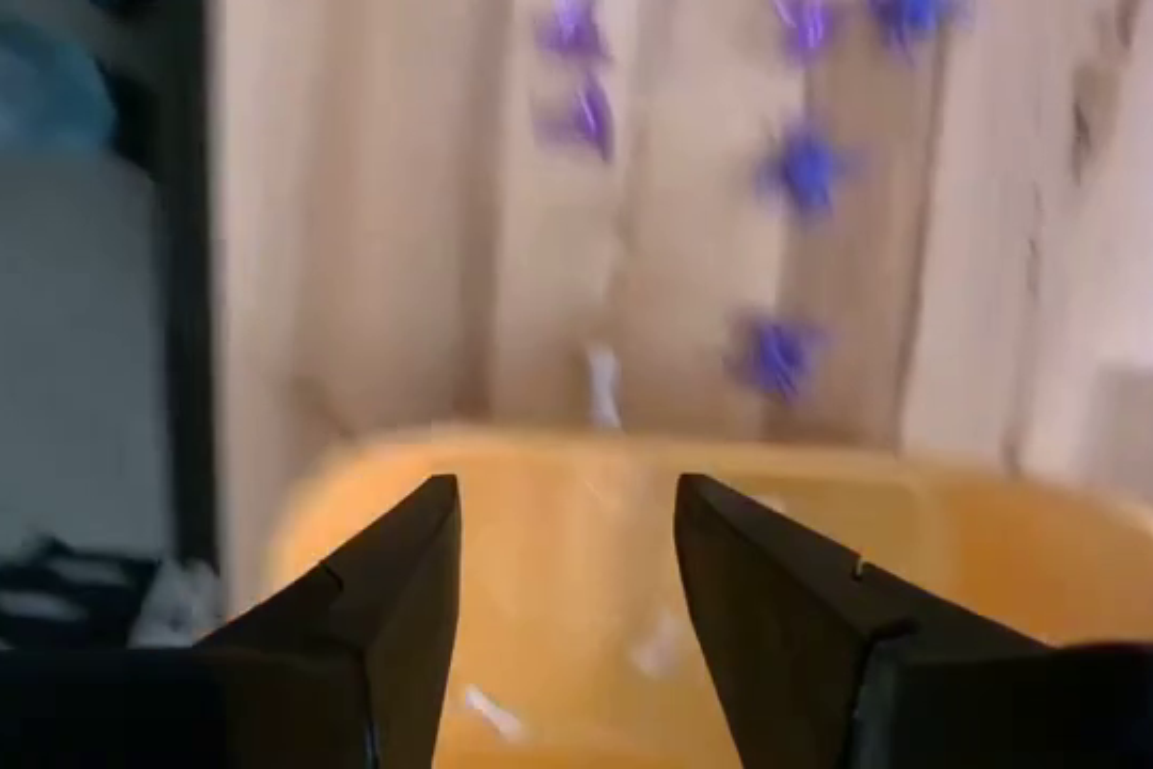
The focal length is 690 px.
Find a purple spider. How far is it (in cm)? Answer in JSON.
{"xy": [569, 33], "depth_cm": 20.7}
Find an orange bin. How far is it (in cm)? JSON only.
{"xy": [577, 684], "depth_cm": 23.6}
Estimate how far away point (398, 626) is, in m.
0.067
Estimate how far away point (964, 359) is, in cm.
21.2
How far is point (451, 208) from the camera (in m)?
0.219
